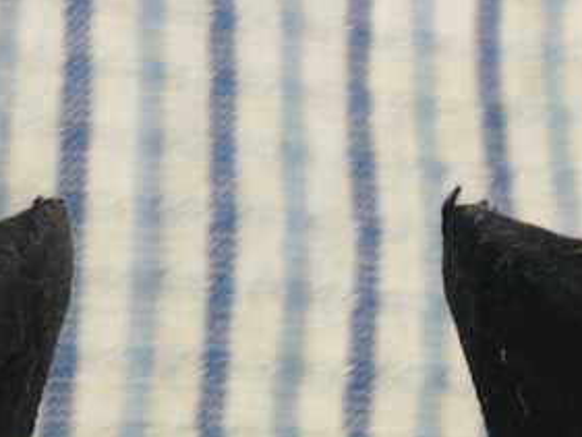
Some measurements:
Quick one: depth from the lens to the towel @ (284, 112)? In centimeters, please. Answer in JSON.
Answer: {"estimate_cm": 25.3}
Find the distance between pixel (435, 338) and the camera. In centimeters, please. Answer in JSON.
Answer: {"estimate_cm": 25.6}
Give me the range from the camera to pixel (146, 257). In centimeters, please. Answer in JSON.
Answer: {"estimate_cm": 24.0}
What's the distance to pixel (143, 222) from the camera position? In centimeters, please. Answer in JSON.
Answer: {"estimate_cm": 24.1}
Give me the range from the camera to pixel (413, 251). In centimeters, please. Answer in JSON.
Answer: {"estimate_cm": 25.7}
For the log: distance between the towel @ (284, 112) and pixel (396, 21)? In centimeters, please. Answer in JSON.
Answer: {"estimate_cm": 3.1}
